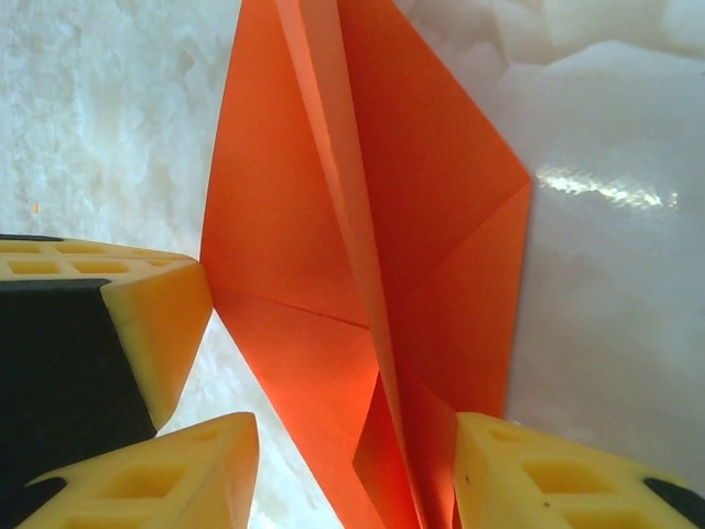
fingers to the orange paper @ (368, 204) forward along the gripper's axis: 4.1 cm
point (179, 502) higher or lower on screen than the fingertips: lower
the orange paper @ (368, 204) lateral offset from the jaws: right 0.4 cm
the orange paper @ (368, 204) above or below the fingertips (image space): above
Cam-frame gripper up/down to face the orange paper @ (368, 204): up
